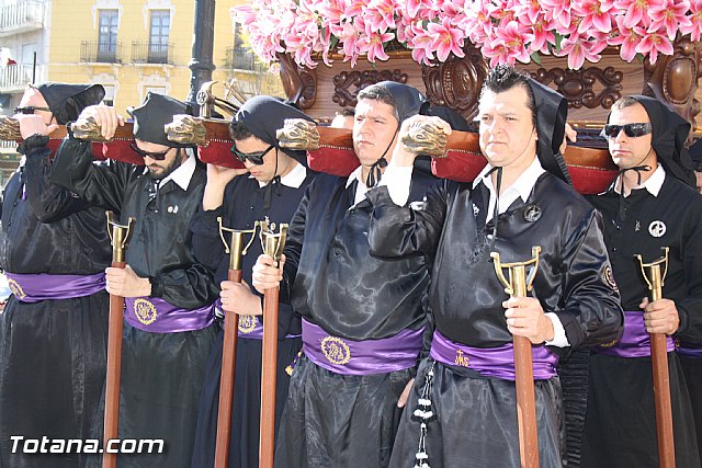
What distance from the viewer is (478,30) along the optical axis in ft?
11.5

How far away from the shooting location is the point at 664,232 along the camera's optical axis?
3.83 meters

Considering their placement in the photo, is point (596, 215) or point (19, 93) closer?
point (596, 215)

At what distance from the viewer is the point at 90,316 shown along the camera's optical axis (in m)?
4.96

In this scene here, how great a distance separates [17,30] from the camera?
102ft

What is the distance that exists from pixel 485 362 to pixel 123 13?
28.4m

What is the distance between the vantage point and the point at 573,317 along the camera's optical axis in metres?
2.83

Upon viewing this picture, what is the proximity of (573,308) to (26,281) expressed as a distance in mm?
3303

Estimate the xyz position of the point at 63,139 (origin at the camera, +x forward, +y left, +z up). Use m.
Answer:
(4.92, 1.62, 0.53)

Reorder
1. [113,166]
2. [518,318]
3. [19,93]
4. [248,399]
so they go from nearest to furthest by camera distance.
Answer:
[518,318]
[248,399]
[113,166]
[19,93]

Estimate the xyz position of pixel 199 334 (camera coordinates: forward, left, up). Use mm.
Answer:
(4395, 763, -507)

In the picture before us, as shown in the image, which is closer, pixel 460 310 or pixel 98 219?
pixel 460 310

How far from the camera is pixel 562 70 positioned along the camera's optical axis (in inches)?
153

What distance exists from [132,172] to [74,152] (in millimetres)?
322

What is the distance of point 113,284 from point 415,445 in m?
1.75

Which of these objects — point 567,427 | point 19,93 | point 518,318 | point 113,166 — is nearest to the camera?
point 518,318

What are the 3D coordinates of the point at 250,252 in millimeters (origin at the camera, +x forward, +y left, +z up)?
(4188, 480, -89)

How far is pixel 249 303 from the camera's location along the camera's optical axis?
3832 millimetres

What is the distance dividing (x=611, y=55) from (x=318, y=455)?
2.09 metres

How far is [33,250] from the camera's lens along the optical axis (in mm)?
4926

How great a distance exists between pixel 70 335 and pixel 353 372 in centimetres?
214

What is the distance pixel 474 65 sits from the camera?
13.3ft

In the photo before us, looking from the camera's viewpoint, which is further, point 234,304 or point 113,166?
point 113,166
